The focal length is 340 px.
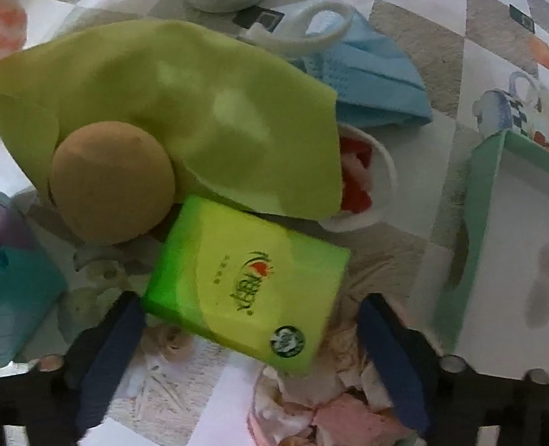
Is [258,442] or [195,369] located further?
[195,369]

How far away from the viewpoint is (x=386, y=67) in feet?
0.37

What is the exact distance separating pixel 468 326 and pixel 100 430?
174 mm

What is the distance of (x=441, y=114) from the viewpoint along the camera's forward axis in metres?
0.15

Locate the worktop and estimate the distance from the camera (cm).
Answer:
(422,1), 16.2 cm

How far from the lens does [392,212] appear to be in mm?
139

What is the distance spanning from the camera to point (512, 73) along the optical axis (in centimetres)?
15.4

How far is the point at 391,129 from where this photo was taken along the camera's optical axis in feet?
0.48

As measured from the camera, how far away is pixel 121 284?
0.432ft

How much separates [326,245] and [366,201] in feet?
0.07

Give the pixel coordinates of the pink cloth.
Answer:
(319,436)

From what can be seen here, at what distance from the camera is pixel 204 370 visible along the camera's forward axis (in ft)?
0.41

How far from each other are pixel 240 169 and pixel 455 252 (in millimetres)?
103

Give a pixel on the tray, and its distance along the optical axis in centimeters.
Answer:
(487, 213), 10.7 centimeters

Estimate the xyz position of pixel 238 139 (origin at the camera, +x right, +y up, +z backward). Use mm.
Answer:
(-11, 27, -104)

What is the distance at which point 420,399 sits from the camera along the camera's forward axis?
0.07m

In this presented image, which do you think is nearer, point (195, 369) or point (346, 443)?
point (346, 443)

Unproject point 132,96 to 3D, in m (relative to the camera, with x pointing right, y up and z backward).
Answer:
(-0.054, 0.048, -0.112)

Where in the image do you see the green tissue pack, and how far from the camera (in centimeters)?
(243, 284), 10.8 centimeters

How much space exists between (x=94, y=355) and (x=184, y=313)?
37 mm

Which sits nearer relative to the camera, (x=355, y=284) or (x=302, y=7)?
(x=355, y=284)
